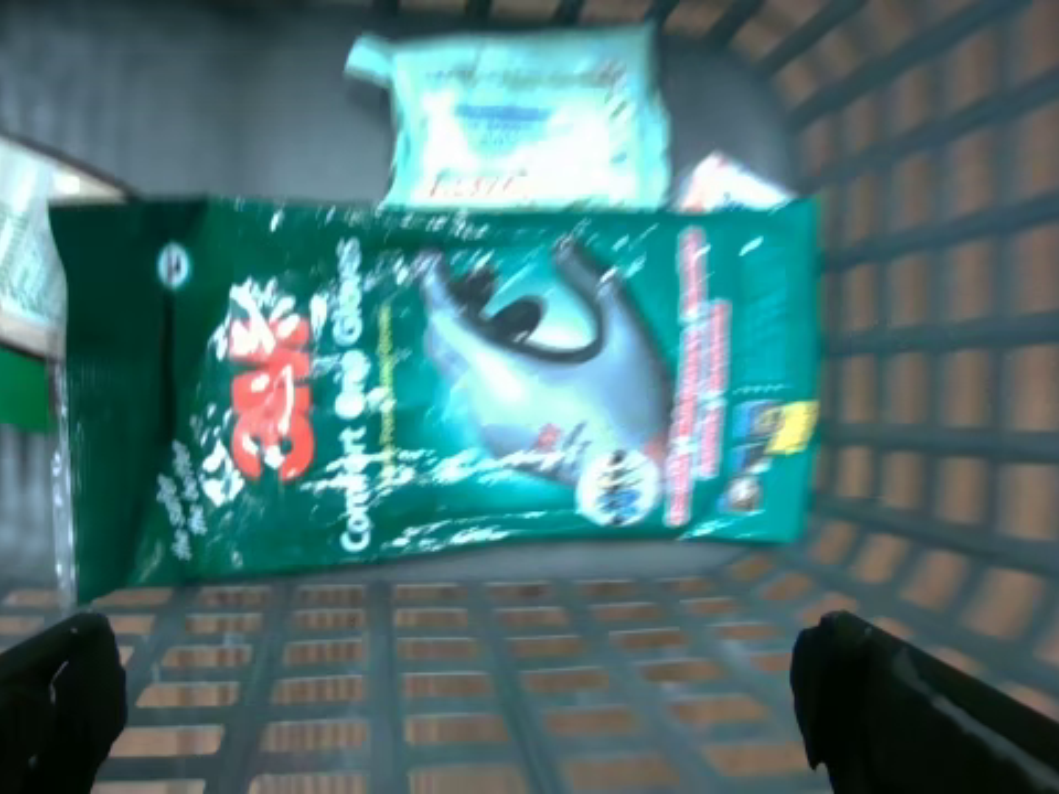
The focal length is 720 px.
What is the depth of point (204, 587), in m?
0.262
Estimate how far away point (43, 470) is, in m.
0.280
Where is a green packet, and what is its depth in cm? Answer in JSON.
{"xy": [448, 398], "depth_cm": 26.8}
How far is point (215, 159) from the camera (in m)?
0.286
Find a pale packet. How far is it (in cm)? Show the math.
Location: (521, 111)
Edges: (396, 128), (667, 115)
Span in the image = √((667 − 396)² + (128 − 115)²) = 271 px
Real span ≈ 11.1 cm
Distance = focal length × real span / span in the image = 720 × 11.1 / 271 = 29.5 cm
